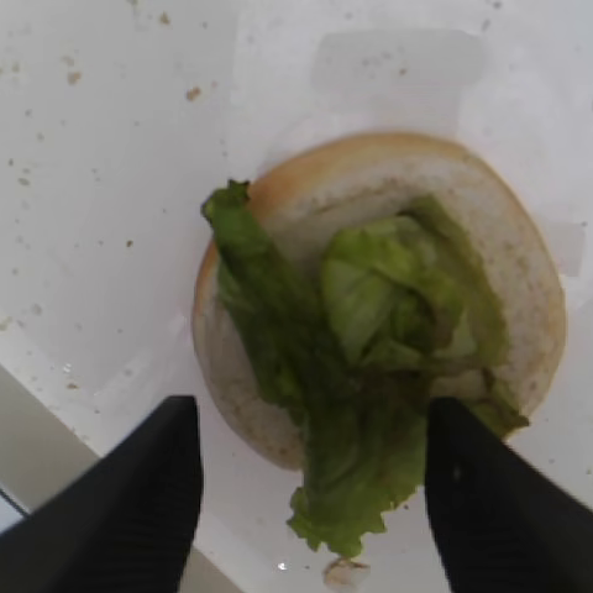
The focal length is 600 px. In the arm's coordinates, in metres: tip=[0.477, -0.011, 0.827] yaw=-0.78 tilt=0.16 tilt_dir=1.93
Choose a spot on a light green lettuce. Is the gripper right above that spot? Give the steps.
Light green lettuce: pixel (373, 358)
Where the gripper would land: (319, 423)
Error right in the picture: about 0.011 m
Error up in the picture: about 0.012 m
Picture right, in the arm's axes = (cos(yaw), sin(yaw)) = (cos(-0.78), sin(-0.78)) = (0.711, -0.703)
Picture up, in the arm's axes = (-sin(yaw), cos(yaw)) = (0.703, 0.711)
Move = error right * picture right + error up * picture up = 0.011 * (0.711, -0.703) + 0.012 * (0.703, 0.711) = (0.016, 0.001) m
New position = tip + move = (0.477, -0.011) + (0.016, 0.001) = (0.493, -0.010) m
Length of the move = sqrt(0.016^2 + 0.001^2) = 0.016 m
Lined up (within 0.02 m)? 0.016 < 0.02, so yes
